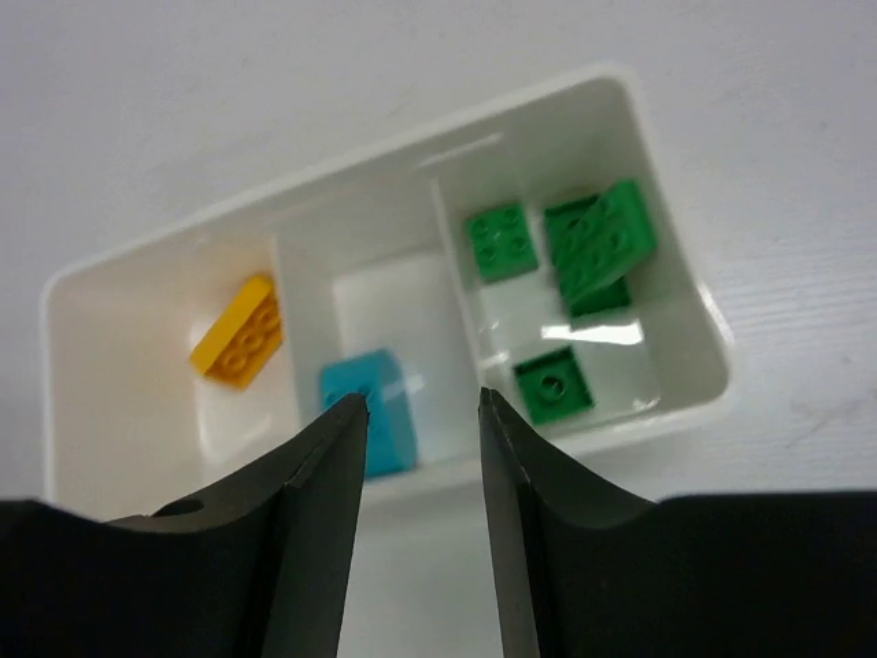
Input: Assuming the camera doesn't move, which way should the orange-yellow brick at (x=244, y=336) be pushed sideways so it sits in the horizontal centre of the image?
Output: right
Input: In the picture, would the orange-yellow brick at (x=244, y=336) be moved right or left to get to the green brick at (x=552, y=384)?
Output: right
